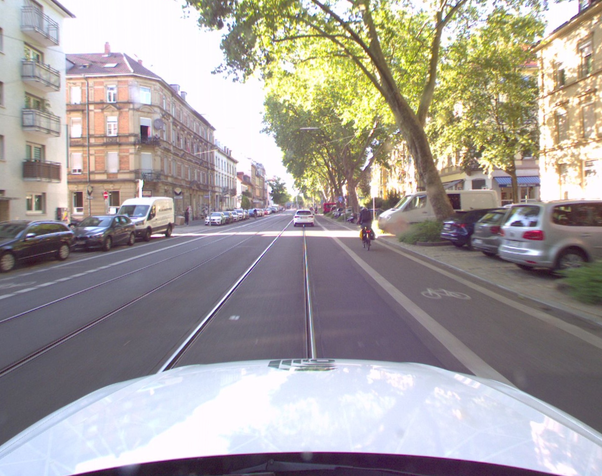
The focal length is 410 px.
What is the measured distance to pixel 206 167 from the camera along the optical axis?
62745mm

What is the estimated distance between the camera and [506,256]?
935cm

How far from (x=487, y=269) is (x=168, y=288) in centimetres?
744

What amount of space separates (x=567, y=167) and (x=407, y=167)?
3879 centimetres

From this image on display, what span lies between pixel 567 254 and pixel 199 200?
55848 mm

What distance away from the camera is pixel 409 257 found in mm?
13528

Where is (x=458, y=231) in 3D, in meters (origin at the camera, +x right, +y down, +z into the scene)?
(5.32, -0.25, 13.92)

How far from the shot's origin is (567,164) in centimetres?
2644

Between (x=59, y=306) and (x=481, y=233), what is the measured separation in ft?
34.6

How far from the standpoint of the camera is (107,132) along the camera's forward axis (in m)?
40.2

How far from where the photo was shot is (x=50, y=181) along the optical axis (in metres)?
22.8

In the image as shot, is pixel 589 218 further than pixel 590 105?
No

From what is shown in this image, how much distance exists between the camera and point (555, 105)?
86.9ft

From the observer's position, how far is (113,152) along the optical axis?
39923 mm

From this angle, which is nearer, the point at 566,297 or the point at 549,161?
the point at 566,297

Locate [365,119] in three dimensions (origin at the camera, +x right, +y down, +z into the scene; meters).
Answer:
(4.54, -8.34, 28.33)

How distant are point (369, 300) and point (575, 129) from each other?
2523 cm

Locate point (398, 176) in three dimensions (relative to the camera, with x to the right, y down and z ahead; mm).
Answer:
(17210, -10868, 71476)

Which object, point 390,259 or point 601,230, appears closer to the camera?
point 601,230

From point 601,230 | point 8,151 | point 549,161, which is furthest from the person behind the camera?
point 549,161

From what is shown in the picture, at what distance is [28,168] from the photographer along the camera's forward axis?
21485 millimetres

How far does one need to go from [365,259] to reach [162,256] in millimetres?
6916

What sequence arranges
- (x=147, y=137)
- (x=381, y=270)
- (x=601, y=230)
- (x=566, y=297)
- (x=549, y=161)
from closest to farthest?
(x=566, y=297) → (x=601, y=230) → (x=381, y=270) → (x=549, y=161) → (x=147, y=137)
